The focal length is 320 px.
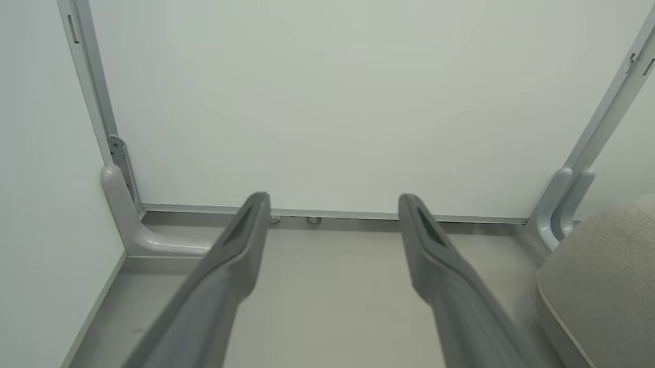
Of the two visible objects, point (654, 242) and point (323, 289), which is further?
point (323, 289)

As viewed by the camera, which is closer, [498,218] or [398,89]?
[398,89]

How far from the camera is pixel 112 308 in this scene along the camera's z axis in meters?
0.573

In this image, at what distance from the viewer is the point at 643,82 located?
638 mm

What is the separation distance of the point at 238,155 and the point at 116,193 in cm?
22.5

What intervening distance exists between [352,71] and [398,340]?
50.3 centimetres

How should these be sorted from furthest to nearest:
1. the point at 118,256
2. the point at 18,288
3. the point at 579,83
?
the point at 579,83 > the point at 118,256 > the point at 18,288

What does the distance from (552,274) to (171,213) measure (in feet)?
2.696

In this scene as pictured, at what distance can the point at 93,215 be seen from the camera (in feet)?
1.536

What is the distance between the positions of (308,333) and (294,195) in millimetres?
286

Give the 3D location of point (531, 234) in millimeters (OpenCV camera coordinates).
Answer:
(525, 129, 816)

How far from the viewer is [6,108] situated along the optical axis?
30.4 cm

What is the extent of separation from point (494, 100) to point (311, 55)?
373mm

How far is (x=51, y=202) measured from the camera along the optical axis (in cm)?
37.7

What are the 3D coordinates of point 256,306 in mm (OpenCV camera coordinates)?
(-135, 236, 613)

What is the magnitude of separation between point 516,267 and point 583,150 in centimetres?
31.6

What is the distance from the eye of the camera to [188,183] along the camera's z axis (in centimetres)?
66.9

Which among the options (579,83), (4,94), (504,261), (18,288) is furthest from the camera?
(504,261)

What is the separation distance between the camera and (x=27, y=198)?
13.31 inches

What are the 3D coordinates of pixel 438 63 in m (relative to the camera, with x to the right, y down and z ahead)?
(0.202, -0.220, 0.580)

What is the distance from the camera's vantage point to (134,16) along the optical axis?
48.6cm

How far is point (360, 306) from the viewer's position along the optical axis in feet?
2.112

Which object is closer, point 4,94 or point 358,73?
point 4,94
